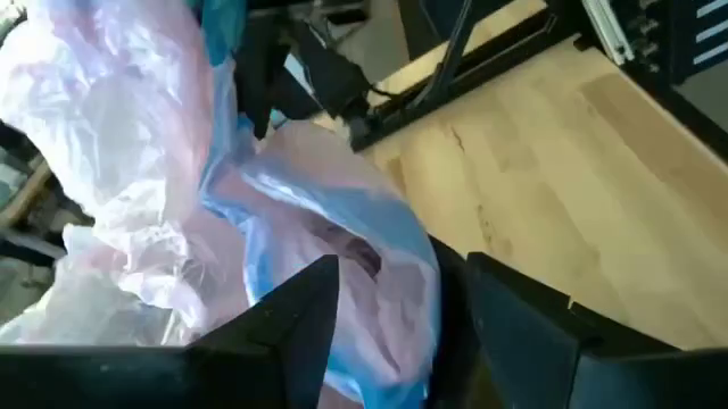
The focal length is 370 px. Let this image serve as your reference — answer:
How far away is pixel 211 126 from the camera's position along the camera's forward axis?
0.17 m

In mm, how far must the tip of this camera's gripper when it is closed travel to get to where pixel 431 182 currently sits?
446

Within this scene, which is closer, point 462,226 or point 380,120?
point 462,226

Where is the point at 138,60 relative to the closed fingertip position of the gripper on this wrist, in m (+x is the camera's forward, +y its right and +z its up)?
(0.051, -0.111, 0.084)

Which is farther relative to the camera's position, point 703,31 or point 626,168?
point 703,31

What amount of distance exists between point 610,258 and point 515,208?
115 mm

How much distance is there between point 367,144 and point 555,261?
1.283ft

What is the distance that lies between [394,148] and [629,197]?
1.162ft

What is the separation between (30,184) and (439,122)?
3.51m

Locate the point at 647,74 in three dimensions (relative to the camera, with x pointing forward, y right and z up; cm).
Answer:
(44.5, 34.5, 16.3)

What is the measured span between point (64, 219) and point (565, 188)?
4082 millimetres

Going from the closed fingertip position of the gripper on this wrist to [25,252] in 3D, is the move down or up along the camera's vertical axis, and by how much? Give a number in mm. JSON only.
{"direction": "down", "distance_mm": 377}

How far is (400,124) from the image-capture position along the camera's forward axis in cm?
65.3

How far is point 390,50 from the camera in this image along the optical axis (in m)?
2.51

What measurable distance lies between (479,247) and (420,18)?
2.47 m

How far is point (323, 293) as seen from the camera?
0.08 meters

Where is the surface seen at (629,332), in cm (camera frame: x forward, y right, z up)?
(6.0, 4.4, -2.1)

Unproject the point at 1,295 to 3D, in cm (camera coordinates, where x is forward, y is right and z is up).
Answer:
(393.3, -393.4, -95.6)

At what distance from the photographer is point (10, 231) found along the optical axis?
281.0 cm

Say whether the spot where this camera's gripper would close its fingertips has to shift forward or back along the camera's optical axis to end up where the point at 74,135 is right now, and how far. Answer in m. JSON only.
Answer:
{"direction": "forward", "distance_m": 0.060}

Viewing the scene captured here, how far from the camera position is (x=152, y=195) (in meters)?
0.17

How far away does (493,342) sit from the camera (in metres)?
0.09

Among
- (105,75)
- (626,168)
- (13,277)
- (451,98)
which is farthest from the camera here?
(13,277)

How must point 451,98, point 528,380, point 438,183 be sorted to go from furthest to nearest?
point 451,98 → point 438,183 → point 528,380

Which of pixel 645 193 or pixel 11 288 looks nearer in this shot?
pixel 645 193

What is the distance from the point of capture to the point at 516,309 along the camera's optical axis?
74 mm

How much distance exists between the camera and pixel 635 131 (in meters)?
0.41
